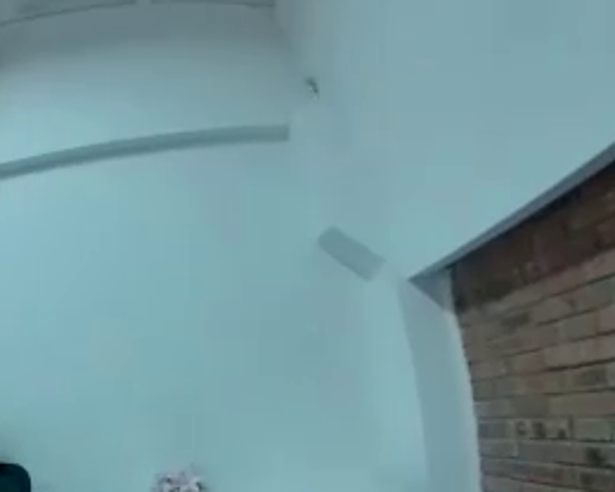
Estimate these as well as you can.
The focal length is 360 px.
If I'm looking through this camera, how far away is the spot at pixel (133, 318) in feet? 3.6
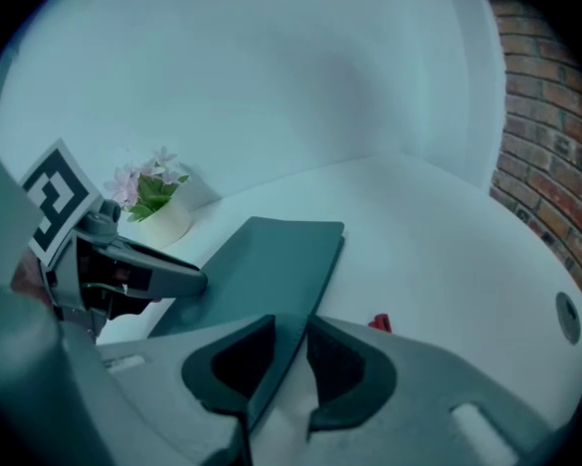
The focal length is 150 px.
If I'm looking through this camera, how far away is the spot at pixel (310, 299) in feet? 0.4
